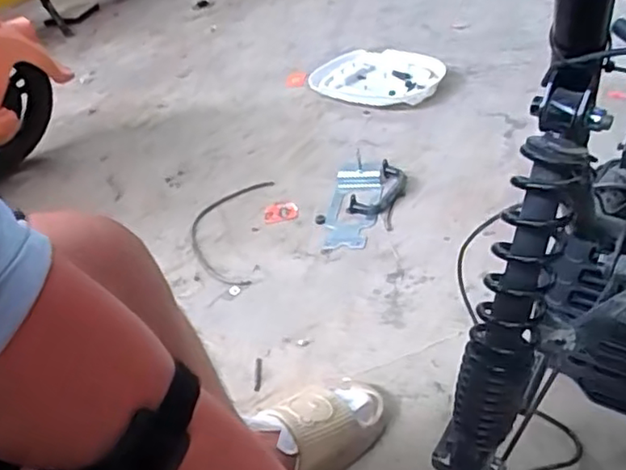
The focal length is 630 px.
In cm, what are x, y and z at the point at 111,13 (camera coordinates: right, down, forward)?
(-70.7, -78.0, 225.2)

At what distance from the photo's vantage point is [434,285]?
1043mm

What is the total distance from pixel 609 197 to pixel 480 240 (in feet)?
1.109

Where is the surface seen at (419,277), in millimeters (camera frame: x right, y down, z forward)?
(183, 72, 1062)

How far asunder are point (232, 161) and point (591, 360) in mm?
882

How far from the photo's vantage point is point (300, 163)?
4.639ft

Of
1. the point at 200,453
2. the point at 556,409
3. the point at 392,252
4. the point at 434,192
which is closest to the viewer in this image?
the point at 200,453

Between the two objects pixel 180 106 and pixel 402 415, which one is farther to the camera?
pixel 180 106

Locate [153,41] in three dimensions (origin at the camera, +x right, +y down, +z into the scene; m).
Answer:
(-0.518, -0.630, 2.075)

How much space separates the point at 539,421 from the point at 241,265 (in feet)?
1.922

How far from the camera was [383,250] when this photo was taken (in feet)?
3.691

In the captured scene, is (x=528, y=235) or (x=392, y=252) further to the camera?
(x=392, y=252)

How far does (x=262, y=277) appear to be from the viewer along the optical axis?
3.690 ft

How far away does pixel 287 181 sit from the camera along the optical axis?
1330 mm

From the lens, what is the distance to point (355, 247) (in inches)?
45.40

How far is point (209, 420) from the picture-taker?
1.242 ft

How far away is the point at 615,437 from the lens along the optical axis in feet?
2.516

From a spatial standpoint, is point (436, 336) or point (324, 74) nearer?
point (436, 336)

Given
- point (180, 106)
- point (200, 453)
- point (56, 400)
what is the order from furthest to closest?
point (180, 106) → point (200, 453) → point (56, 400)

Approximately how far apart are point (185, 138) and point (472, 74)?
77.9 cm

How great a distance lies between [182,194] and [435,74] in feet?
2.298

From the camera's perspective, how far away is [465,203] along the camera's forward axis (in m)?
1.199
